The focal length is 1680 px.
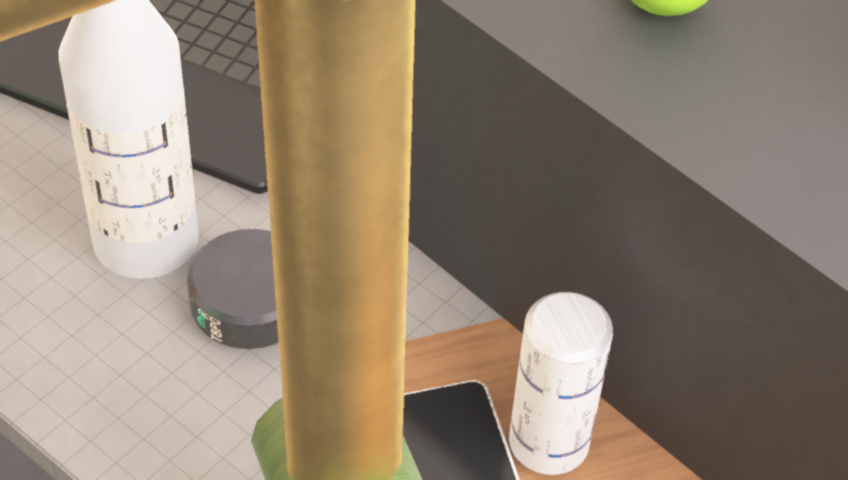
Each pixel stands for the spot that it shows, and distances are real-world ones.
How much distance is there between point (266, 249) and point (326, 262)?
0.438 metres

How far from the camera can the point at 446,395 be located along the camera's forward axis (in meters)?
1.124

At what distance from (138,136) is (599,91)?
305 mm

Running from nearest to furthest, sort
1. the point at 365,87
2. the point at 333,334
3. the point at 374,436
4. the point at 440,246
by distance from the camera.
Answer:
1. the point at 365,87
2. the point at 333,334
3. the point at 374,436
4. the point at 440,246

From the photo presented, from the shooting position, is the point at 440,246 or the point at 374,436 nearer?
the point at 374,436

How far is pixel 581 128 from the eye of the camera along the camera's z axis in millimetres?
986

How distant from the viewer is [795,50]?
1.004 m

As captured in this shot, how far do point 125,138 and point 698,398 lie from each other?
400 millimetres

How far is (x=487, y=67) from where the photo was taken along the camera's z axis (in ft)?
3.358

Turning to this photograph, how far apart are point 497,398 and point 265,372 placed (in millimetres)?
159

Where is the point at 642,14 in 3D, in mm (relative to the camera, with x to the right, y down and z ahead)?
(133, -137, 1019)

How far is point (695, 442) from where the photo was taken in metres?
1.080

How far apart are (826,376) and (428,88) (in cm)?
31.8

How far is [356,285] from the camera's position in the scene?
0.747 metres

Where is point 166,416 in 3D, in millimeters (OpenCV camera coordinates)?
(-171, 118, 1116)

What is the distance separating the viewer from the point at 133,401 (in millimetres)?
1123

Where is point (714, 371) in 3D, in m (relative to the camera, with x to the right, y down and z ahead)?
(0.177, 0.080, 1.020)

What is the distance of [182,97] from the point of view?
3.604ft

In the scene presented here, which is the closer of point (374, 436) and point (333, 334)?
point (333, 334)

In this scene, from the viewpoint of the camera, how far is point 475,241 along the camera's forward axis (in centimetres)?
114.8

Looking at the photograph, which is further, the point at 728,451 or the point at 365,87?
the point at 728,451

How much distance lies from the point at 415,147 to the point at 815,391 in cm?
32.9

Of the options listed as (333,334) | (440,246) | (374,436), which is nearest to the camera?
(333,334)
